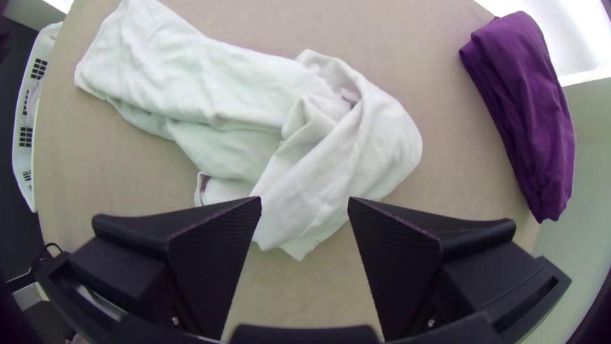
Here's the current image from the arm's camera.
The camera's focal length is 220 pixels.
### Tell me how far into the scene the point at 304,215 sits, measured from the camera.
Approx. 15.0 centimeters.

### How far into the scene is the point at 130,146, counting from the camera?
Approx. 21.0 centimeters.

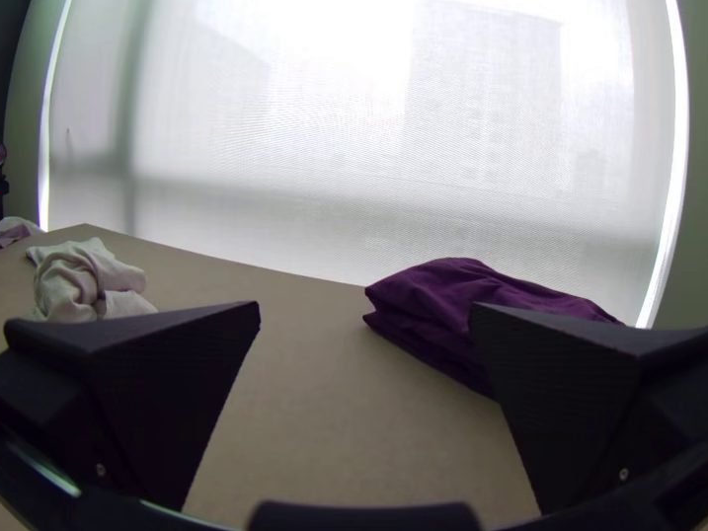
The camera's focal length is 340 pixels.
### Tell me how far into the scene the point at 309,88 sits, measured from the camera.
Approx. 58.6 centimeters.

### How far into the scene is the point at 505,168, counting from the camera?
Approx. 55.8 centimeters.

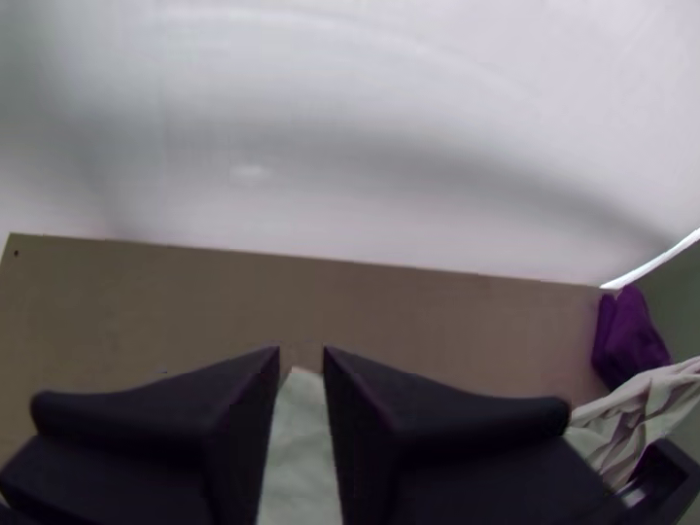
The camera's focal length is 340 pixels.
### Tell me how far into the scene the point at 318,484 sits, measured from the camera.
Approx. 26.0 centimeters.

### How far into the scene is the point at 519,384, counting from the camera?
Approx. 38.1 centimeters.

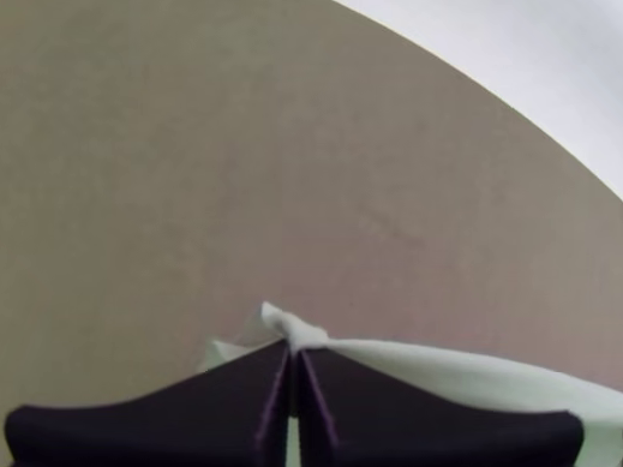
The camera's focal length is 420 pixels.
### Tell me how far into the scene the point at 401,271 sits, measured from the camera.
Approx. 25.1 centimeters.

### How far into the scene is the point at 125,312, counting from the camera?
Approx. 19.6 centimeters.

